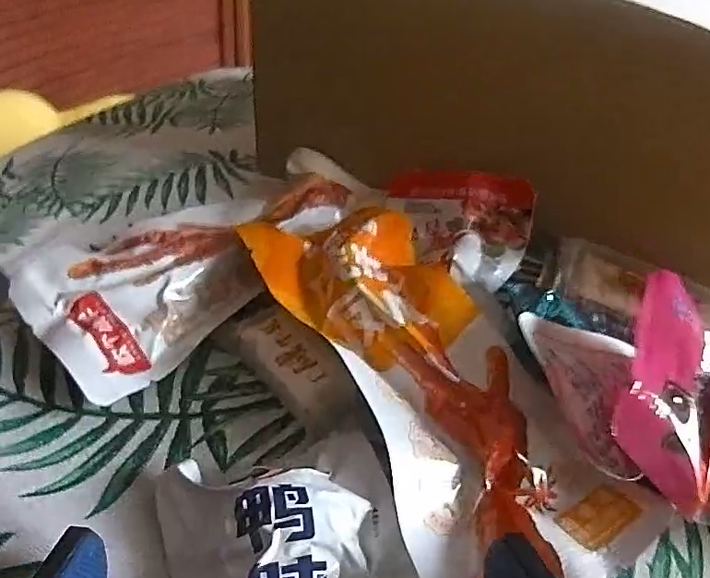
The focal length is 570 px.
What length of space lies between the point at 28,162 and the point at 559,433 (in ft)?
1.16

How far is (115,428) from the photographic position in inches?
6.12

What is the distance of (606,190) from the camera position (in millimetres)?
228

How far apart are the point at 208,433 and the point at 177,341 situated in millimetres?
37

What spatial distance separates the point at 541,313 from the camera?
0.593ft

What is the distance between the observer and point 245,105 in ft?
1.38

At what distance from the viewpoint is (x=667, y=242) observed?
0.23 m

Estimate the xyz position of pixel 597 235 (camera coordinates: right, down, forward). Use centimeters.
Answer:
(11.0, -2.7, 24.1)

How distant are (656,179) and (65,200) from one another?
11.42 inches

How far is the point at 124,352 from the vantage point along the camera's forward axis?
0.17 m

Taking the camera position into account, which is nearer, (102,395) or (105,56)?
(102,395)

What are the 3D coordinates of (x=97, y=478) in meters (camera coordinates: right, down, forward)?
(-0.071, 0.051, 0.139)

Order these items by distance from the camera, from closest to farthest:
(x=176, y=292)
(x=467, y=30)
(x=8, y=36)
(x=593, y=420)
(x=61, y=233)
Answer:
(x=593, y=420), (x=176, y=292), (x=467, y=30), (x=61, y=233), (x=8, y=36)

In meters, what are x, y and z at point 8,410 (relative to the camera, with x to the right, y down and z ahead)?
(-0.112, 0.036, 0.156)

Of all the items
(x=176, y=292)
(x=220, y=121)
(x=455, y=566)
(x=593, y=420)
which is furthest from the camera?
(x=220, y=121)

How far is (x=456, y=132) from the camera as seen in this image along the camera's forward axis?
0.25 metres

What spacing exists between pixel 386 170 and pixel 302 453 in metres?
0.17

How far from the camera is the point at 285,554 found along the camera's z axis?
108mm

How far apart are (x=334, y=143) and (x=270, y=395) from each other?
0.15m

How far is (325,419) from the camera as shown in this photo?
0.504ft

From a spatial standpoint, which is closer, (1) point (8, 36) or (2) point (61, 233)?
(2) point (61, 233)

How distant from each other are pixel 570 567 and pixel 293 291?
0.11 m
